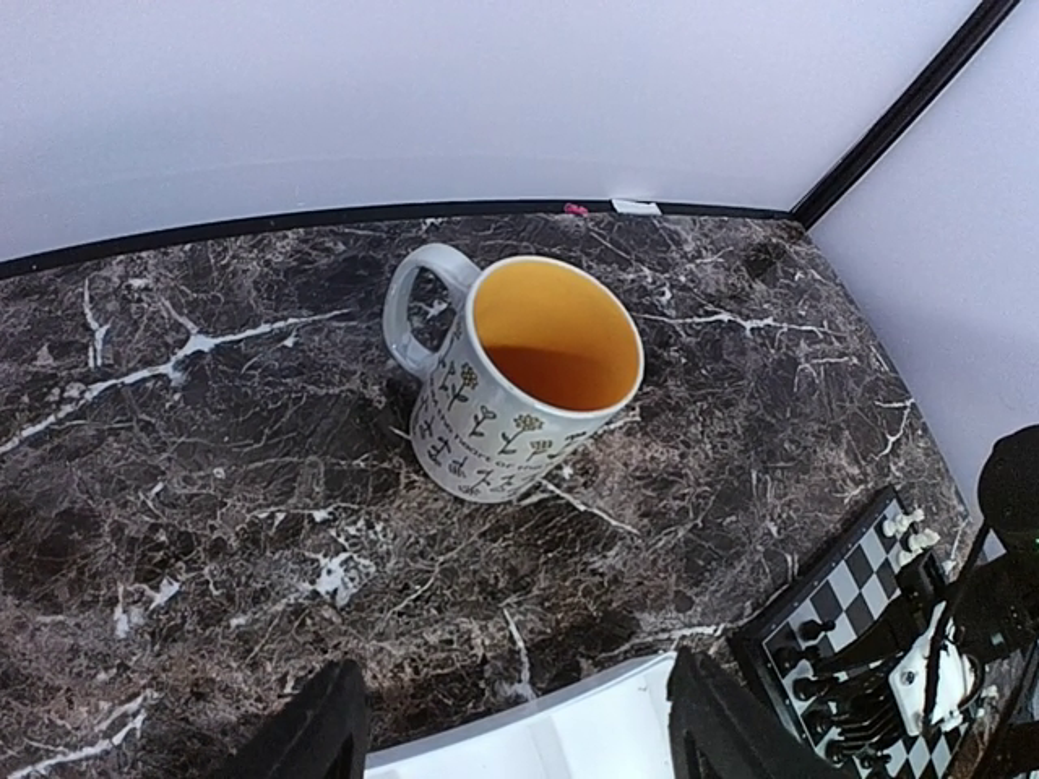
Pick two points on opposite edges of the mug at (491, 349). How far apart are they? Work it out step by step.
Physical span ≈ 12.3 cm
Edges: (409, 254), (574, 447)
Span in the image = √((574 − 409)² + (447 − 254)²) = 254 px
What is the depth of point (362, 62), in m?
0.312
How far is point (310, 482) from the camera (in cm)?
29.2
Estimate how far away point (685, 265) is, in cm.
52.1
